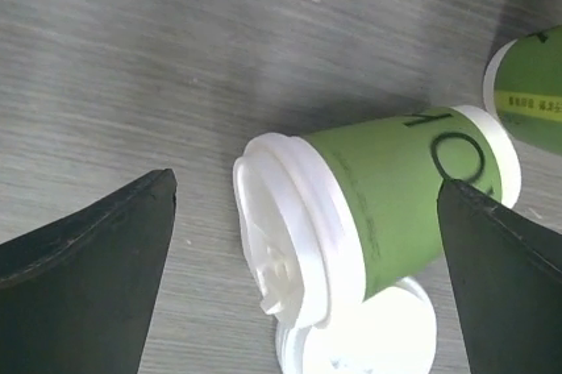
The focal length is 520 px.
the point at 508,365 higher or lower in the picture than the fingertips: Lower.
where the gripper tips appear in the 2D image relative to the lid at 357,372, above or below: Above.
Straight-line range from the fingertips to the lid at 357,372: 16.1 cm.
